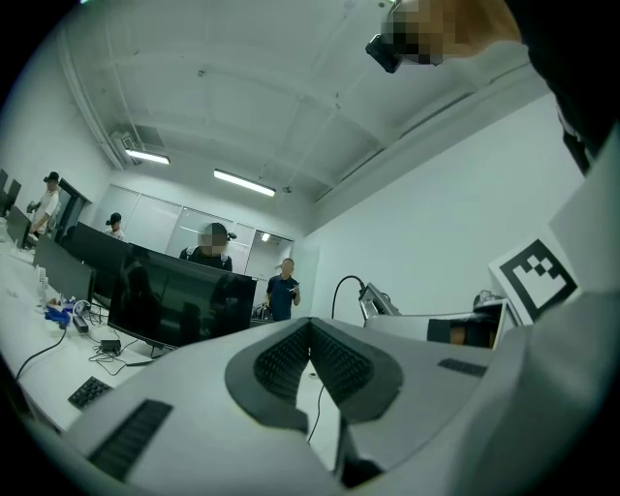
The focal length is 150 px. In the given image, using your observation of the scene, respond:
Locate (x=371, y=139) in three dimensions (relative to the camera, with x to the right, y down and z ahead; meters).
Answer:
(0.967, -1.676, 1.902)

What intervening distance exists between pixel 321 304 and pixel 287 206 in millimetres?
2329

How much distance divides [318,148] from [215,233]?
2.26m

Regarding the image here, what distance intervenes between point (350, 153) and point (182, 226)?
3.44 meters

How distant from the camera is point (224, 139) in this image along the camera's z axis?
199.8 cm

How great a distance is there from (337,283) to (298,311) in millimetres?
1209

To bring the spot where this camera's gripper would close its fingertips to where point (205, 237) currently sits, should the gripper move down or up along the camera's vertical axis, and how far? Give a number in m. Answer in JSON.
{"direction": "up", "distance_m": 0.119}

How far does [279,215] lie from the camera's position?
3265 millimetres

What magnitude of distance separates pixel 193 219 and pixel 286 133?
93.74 inches

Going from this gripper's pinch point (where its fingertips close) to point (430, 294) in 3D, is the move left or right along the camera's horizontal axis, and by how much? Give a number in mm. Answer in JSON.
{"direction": "right", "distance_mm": 946}

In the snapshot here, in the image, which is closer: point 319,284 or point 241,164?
point 319,284

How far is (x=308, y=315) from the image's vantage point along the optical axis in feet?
7.83

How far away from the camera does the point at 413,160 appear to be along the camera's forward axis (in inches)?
58.59

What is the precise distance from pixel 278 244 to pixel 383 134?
287.3cm

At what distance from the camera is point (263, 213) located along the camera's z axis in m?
3.10

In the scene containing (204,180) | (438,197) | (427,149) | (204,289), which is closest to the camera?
(204,289)

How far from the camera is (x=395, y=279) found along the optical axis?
1.25 m

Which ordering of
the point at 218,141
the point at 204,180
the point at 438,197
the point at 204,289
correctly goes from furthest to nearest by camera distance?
1. the point at 204,180
2. the point at 218,141
3. the point at 438,197
4. the point at 204,289

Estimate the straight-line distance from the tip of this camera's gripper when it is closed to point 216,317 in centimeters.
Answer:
58.0

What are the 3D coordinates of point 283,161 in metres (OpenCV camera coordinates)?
(-0.490, -1.568, 2.448)

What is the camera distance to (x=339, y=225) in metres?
2.26

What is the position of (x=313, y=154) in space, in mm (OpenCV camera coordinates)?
(63, -1696, 2435)

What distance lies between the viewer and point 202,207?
252.6cm

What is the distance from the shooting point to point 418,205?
1182mm

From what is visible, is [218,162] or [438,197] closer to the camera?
[438,197]

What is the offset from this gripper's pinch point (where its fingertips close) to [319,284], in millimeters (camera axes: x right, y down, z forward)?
(143, 573, 2241)

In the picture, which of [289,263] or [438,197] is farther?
[289,263]
